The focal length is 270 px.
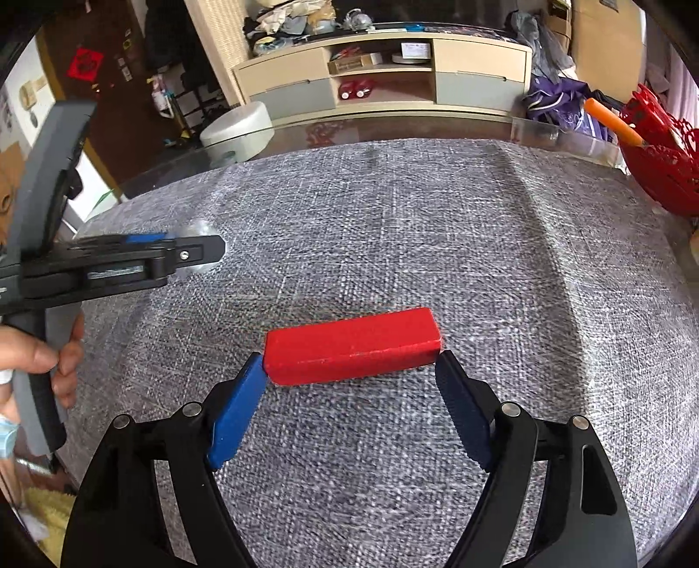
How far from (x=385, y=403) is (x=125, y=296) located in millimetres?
258

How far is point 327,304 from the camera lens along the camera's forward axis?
0.157m

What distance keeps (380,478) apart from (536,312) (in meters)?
0.122

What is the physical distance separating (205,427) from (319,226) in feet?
0.523

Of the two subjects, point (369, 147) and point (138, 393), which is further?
point (369, 147)

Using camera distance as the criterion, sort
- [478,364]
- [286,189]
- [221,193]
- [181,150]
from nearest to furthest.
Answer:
[478,364]
[286,189]
[221,193]
[181,150]

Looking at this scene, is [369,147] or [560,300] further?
[369,147]

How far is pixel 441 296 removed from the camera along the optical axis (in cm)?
14.7

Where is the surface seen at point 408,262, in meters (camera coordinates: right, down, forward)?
(0.037, -0.015, 0.163)

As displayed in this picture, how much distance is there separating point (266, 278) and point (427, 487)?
0.158m

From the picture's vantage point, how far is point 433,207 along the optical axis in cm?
18.8

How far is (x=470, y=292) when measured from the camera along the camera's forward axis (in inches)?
5.69

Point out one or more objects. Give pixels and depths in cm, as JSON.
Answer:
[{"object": "grey cloth", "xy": [393, 227], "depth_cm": 18.2}, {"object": "red block", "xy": [351, 344], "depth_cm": 11.2}]

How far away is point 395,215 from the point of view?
0.619 ft

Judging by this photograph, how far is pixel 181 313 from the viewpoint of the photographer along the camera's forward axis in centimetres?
17.4

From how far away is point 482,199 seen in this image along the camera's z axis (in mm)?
185

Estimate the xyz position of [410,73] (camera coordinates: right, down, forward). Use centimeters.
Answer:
(34.0, -117.9, 110.4)

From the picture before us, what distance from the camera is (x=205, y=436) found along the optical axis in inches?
2.43
